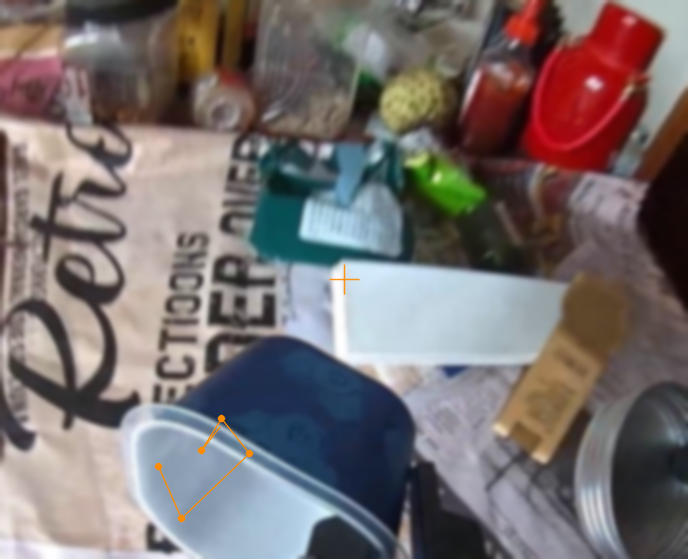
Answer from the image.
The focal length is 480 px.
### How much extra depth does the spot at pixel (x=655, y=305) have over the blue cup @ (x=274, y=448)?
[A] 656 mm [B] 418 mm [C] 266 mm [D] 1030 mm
C

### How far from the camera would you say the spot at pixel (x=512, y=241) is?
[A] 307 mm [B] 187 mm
A

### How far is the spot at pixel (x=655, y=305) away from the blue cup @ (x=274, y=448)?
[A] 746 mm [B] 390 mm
B

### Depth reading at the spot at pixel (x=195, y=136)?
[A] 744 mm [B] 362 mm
B

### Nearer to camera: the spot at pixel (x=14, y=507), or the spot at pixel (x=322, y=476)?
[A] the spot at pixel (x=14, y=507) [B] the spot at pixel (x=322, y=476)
B

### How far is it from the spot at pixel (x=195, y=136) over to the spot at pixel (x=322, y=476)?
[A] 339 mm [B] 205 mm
A

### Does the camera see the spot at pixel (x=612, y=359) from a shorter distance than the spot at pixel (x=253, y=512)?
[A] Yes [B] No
B

